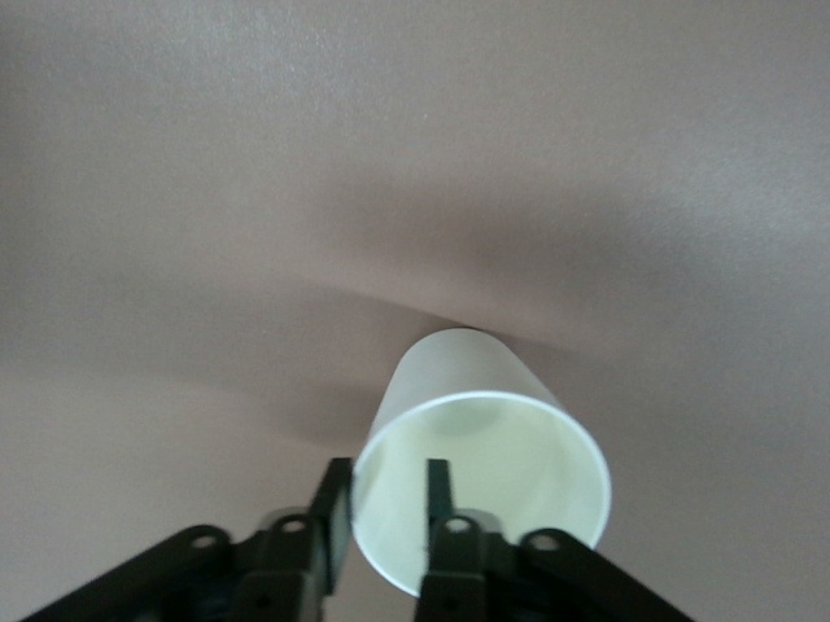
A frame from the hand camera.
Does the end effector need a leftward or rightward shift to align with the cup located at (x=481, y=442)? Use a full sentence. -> Relative to the end effector, the cup located at (x=481, y=442) falls on the right.
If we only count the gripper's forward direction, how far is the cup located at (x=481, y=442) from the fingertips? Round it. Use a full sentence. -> The along-axis distance from the fingertips to the cup located at (x=481, y=442) works out to 5 cm.
